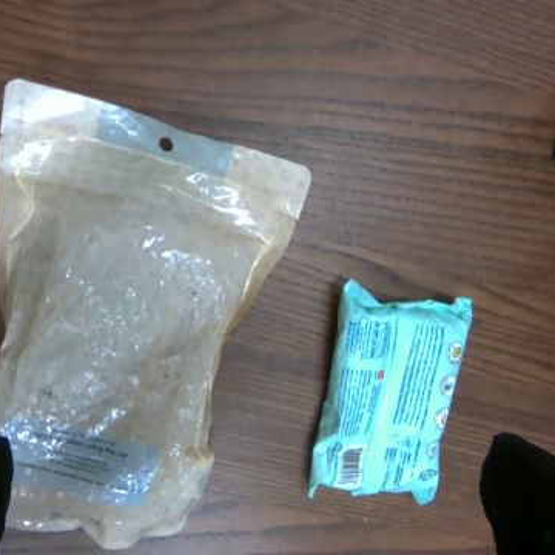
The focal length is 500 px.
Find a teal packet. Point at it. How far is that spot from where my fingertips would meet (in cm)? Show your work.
Where the fingertips would meet: pixel (235, 455), depth ≈ 9.5 cm
Teal packet: pixel (401, 338), depth ≈ 27.5 cm
Forward = object depth - fingertip depth = 27.5 - 9.5 = 18.0 cm
Right of the fingertips ≈ 9.0 cm
Down from the fingertips ≈ -0.1 cm
Straight-line distance = √(forward² + right² + down²) = √(18.0² + 9.0² + (-0.1)²) = 20.1 cm
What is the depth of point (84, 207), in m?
0.245
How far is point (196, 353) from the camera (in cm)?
25.5
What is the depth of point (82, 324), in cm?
24.3
